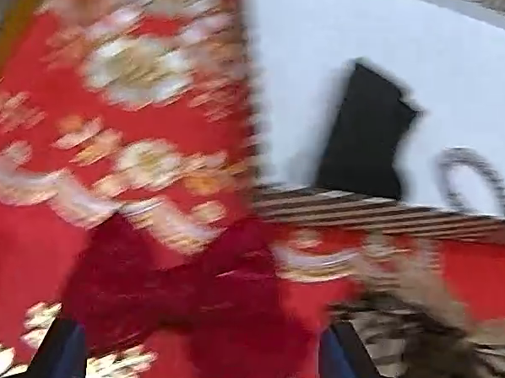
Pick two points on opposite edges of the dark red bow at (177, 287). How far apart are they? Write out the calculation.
Physical size: about 10.3 cm
Edges: (81, 255), (307, 331)
Size in the image = sqrt((307 - 81)^2 + (331 - 255)^2) = 238 px
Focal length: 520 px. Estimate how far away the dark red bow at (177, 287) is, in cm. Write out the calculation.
Distance from the camera = focal length * physical size / size in the image = 520 * 10.3 / 238 = 22.5 cm
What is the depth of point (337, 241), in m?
0.268
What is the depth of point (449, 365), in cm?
22.5
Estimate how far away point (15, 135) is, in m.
0.251
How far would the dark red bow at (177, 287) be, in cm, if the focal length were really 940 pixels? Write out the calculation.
Distance from the camera = focal length * physical size / size in the image = 940 * 10.3 / 238 = 40.7 cm
